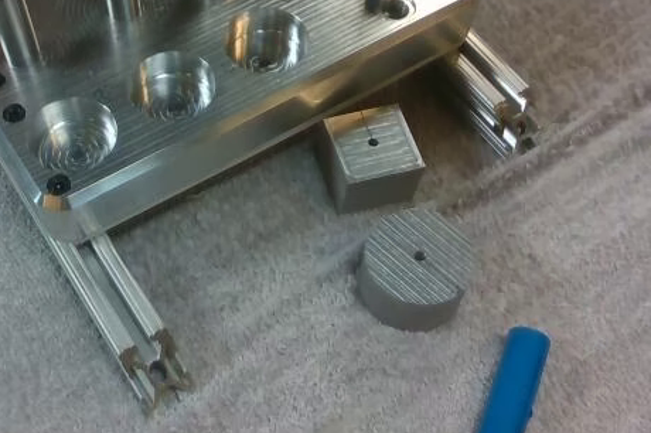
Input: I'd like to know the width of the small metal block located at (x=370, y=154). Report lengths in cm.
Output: about 5 centimetres
